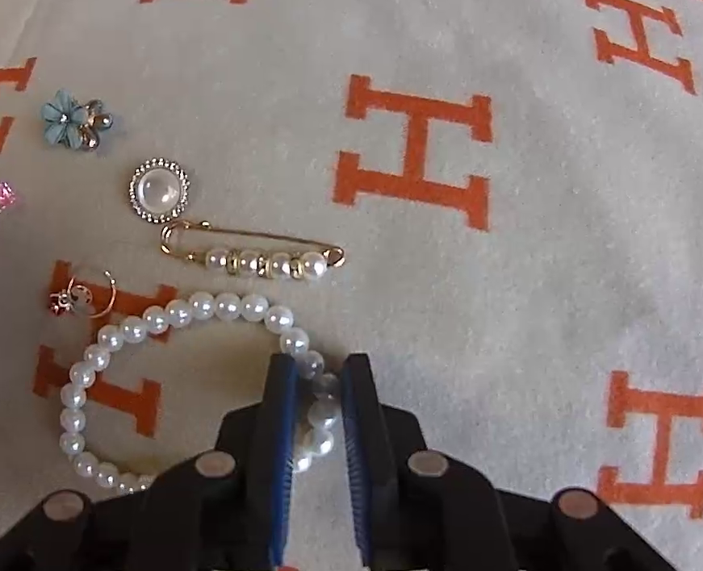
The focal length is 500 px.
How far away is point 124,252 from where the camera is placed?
0.139 m

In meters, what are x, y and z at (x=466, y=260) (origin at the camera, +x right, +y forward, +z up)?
(0.032, 0.137, 0.007)

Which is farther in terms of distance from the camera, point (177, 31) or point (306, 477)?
point (177, 31)

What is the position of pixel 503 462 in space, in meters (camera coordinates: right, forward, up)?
(0.042, 0.126, -0.049)

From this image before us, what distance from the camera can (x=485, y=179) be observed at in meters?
0.141

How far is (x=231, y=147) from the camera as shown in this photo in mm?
144

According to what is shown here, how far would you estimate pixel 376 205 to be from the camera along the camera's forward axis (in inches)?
5.51

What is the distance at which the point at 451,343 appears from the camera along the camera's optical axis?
0.133m

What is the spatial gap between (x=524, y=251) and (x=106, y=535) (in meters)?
0.124

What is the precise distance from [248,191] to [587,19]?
0.141 meters

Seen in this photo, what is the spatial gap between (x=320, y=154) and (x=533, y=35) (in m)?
0.089

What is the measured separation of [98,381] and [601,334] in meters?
0.149

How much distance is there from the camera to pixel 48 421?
13.0 centimetres

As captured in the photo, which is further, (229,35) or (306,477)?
(229,35)

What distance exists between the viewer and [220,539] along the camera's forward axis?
7.2 cm

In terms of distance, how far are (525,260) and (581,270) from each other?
0.060ft

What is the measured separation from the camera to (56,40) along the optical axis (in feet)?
0.511

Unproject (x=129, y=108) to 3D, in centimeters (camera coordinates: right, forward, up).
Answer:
(-7.5, 14.8, 6.0)

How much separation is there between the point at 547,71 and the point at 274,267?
0.112 m

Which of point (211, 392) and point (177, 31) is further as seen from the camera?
point (177, 31)

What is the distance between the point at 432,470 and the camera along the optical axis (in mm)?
81
